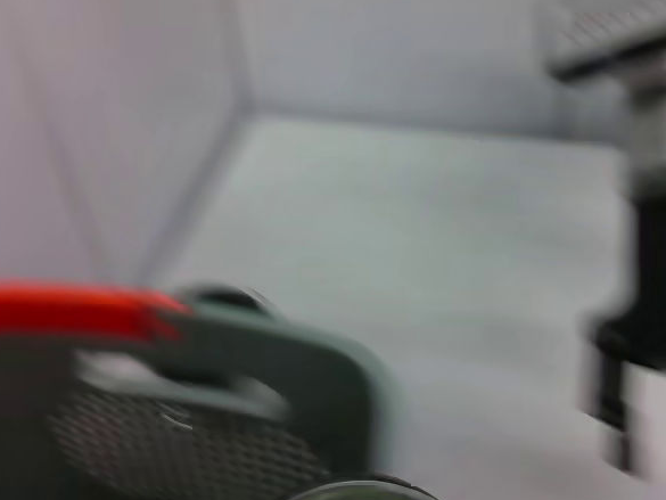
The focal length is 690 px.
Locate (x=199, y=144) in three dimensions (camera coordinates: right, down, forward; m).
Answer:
(-0.134, -0.106, 0.697)

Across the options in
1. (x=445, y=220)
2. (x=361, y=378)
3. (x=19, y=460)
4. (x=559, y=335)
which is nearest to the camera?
(x=361, y=378)

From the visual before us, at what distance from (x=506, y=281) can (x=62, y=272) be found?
38.4 centimetres

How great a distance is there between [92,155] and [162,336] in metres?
0.21

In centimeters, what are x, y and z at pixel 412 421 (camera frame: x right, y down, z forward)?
(6.1, 13.1, 52.9)

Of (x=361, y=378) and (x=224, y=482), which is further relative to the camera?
(x=224, y=482)

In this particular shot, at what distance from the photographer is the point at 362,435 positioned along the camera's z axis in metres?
0.35

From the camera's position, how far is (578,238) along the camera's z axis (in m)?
0.69

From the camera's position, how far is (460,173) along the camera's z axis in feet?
2.60

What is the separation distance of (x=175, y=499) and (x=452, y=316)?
0.29 meters

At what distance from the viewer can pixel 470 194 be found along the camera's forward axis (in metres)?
0.76

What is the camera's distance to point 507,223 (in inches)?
28.11

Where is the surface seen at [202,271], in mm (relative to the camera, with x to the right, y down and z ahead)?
(-130, 22, 687)

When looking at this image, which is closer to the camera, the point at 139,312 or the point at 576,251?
the point at 139,312

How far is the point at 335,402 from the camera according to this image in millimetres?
347

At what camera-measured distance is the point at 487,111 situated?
0.82 m

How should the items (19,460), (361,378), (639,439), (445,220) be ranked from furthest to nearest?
(445,220)
(639,439)
(19,460)
(361,378)

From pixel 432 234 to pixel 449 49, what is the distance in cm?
22.3

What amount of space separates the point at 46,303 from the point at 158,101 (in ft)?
0.94

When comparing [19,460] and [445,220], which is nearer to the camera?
[19,460]

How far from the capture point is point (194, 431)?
15.86 inches

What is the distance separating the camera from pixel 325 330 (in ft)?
2.01

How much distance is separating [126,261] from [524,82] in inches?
18.98
